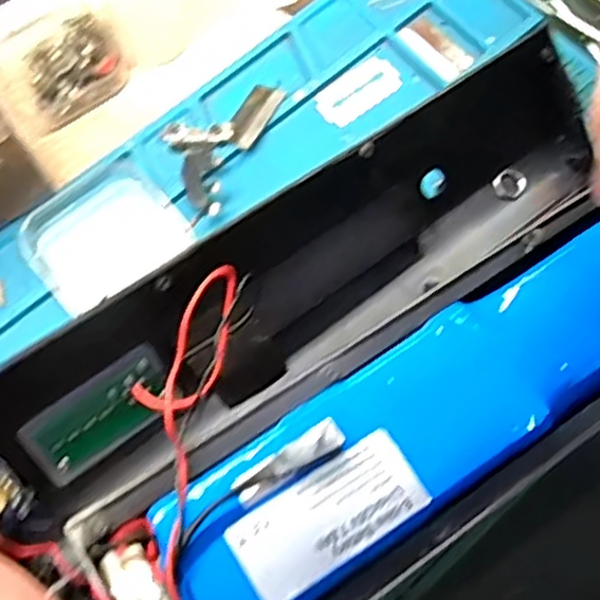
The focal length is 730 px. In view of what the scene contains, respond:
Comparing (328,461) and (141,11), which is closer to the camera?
(328,461)

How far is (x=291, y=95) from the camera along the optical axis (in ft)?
1.217

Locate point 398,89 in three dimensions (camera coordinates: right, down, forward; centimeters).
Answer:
(5.1, -10.7, 37.2)

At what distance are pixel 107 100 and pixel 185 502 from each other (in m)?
0.227

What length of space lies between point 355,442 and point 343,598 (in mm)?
53

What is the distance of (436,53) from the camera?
0.377 m

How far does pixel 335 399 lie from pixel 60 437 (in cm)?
11.0

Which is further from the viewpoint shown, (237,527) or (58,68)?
(58,68)

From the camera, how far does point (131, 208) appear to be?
345mm

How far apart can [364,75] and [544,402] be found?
19.9cm

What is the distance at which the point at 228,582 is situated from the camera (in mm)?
241

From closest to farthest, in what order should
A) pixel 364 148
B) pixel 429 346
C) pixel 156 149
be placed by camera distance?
1. pixel 429 346
2. pixel 364 148
3. pixel 156 149

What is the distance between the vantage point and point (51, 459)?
0.290m

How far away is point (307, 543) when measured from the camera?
9.55 inches

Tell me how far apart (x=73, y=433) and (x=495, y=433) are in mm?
162

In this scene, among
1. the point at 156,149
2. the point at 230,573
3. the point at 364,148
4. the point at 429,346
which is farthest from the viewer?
the point at 156,149

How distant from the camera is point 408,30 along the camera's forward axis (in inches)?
15.03

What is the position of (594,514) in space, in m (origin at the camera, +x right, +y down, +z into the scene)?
(0.124, 0.091, 0.298)

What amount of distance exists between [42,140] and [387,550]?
266mm

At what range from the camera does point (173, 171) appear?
0.358 metres

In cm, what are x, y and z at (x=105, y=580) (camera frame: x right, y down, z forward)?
(-6.6, 9.6, 25.5)

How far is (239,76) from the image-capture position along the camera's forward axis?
37.7cm

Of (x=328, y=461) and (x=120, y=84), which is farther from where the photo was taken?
(x=120, y=84)
